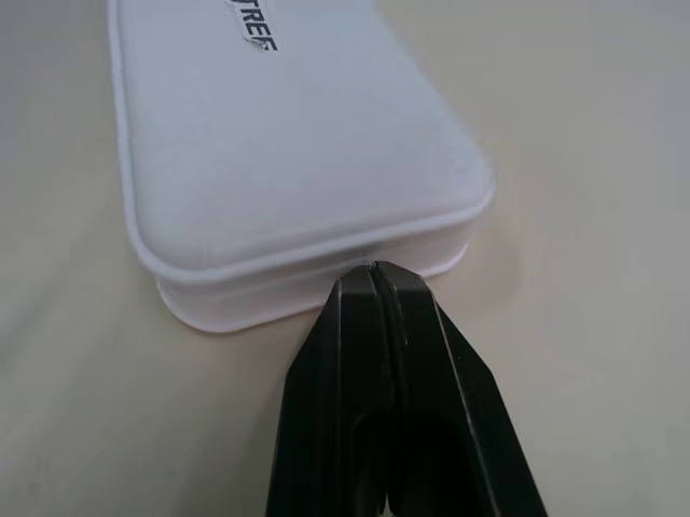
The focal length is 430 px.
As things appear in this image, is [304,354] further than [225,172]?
No

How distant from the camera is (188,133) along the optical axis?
0.323 ft

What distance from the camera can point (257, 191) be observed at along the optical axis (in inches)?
3.51

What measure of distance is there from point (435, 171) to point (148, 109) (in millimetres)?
70

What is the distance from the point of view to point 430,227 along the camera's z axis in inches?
3.61

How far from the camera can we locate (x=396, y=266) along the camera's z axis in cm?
7.9

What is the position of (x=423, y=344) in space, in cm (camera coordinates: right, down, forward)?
(1.2, 1.3, 6.3)

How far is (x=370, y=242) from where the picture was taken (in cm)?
8.7

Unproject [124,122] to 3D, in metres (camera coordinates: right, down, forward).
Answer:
(-0.051, -0.032, 0.100)

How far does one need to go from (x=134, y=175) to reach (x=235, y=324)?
0.040 m

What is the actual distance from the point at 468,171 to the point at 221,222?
56 mm

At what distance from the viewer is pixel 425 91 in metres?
0.116

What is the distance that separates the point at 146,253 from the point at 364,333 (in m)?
0.046

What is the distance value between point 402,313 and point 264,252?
0.100ft

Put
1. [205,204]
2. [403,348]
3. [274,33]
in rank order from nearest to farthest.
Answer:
[403,348] → [205,204] → [274,33]

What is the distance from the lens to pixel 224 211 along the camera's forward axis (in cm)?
8.6

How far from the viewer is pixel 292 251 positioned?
0.274 ft

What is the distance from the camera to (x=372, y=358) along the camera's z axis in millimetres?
61

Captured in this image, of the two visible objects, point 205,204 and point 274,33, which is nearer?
point 205,204

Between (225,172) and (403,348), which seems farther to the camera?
(225,172)

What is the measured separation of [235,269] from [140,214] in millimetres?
23

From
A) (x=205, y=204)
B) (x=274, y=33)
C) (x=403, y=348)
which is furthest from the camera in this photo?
(x=274, y=33)

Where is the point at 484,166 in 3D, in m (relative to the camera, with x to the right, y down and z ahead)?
(0.035, -0.022, 0.102)
